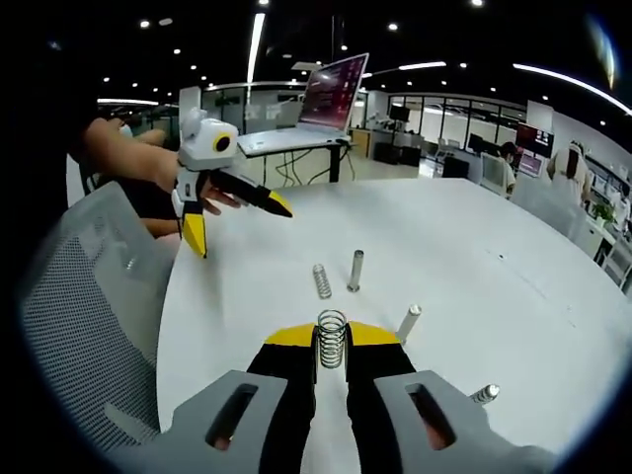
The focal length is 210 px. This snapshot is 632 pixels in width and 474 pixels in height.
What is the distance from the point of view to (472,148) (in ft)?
12.600

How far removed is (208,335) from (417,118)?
6.561 meters

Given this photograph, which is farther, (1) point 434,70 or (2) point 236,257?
(1) point 434,70

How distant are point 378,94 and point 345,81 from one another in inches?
240.83

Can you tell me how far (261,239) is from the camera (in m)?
0.354

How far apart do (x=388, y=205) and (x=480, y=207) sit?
0.371 meters

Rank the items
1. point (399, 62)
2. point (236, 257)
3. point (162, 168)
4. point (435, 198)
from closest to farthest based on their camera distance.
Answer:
point (162, 168)
point (236, 257)
point (435, 198)
point (399, 62)

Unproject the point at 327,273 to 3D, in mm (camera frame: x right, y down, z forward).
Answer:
(4, 56, 288)

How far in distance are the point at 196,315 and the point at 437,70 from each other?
5933mm

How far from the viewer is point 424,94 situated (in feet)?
15.035

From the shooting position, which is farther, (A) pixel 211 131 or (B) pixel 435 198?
(B) pixel 435 198

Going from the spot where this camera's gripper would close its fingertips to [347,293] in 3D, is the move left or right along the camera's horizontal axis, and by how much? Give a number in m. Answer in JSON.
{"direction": "right", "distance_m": 0.024}

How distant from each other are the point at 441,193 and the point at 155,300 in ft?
2.706

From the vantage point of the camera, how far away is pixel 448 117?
4.366 m

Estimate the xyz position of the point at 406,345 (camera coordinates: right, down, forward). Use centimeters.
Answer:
(8.7, 11.9, 18.7)

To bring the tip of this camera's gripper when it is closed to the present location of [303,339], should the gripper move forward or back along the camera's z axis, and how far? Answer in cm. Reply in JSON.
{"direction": "back", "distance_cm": 3.6}

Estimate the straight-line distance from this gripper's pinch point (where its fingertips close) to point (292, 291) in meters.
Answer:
0.136

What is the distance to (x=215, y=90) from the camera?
13.604ft

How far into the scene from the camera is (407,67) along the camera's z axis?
11.219 ft

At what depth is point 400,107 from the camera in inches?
156.06

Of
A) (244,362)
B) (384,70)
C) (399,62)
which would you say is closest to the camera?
(244,362)

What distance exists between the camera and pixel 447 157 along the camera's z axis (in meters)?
3.882

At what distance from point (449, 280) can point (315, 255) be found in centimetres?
21.4

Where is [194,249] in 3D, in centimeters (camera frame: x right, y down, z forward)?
(-12.8, 1.6, 17.7)

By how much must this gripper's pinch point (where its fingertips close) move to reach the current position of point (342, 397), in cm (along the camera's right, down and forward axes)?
(1.1, 8.2, 1.5)

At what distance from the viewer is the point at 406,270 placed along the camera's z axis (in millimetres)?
296
